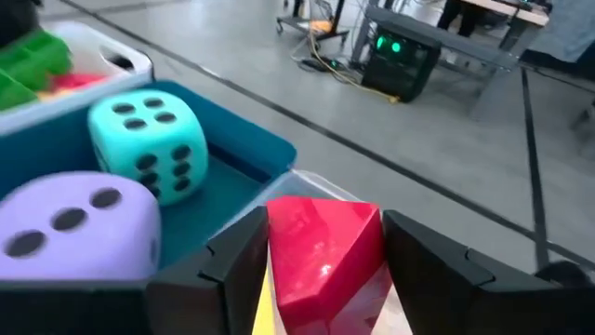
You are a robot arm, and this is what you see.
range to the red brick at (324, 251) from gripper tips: 1 in
